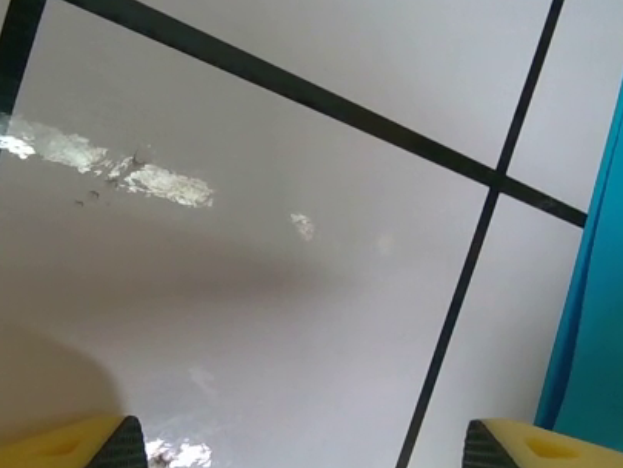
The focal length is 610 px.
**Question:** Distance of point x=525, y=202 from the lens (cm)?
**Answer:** 14 centimetres.

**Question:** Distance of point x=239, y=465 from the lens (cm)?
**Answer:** 11 centimetres.

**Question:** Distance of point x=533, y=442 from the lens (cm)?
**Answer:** 8 centimetres.

